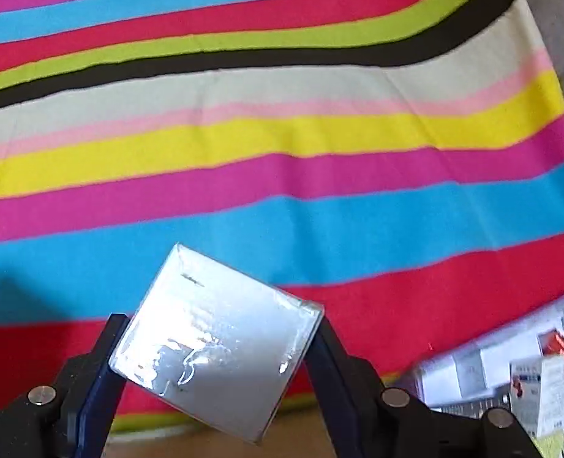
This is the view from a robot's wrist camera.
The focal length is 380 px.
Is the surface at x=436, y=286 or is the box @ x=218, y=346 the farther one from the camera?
the surface at x=436, y=286
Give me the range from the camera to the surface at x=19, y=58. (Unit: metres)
0.338 metres
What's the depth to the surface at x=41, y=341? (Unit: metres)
0.181 metres
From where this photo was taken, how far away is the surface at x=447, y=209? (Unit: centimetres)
27.9 centimetres
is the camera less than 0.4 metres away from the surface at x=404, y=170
yes
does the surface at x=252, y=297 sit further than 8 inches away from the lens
no
